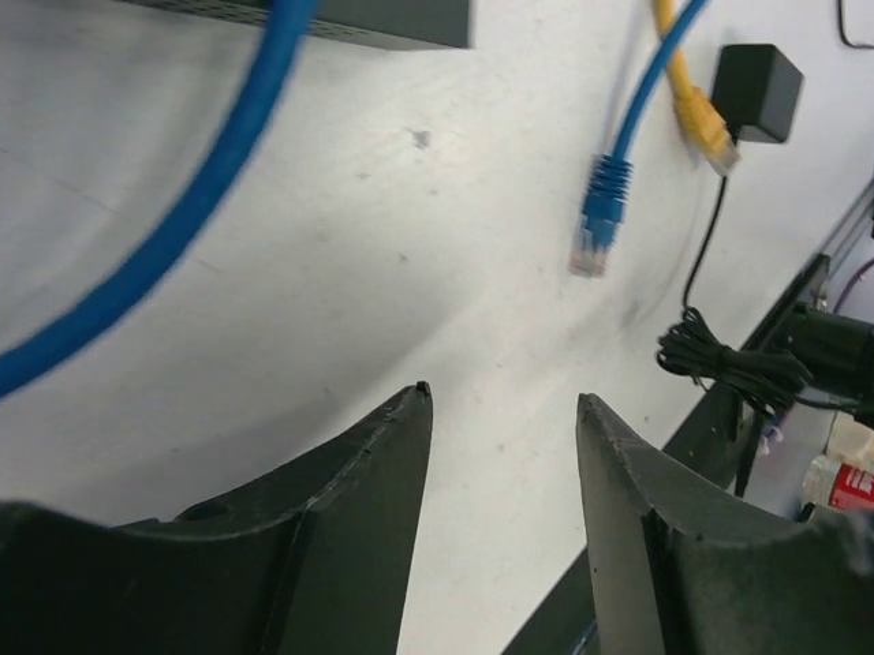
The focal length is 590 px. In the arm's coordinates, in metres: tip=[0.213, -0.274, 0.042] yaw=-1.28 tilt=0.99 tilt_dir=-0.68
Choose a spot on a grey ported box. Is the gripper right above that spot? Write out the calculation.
Grey ported box: at (402, 33)
Going straight down, the gripper lands at: (407, 362)
Gap right in the image ≈ -0.015 m
Gap up in the image ≈ 0.083 m
Image right, in the arm's axes = (cos(yaw), sin(yaw)) = (cos(-1.28), sin(-1.28)) = (0.287, -0.958)
Image up, in the arm's axes = (-sin(yaw), cos(yaw)) = (0.958, 0.287)
Move = gap right * image right + gap up * image up = -0.015 * (0.287, -0.958) + 0.083 * (0.958, 0.287) = (0.075, 0.038) m
Target = tip + move = (0.213, -0.274) + (0.075, 0.038) = (0.288, -0.236) m
Length of the move = sqrt(0.075^2 + 0.038^2) = 0.084 m
Lined up (within 0.02 m)? 0.084 >= 0.02, so no
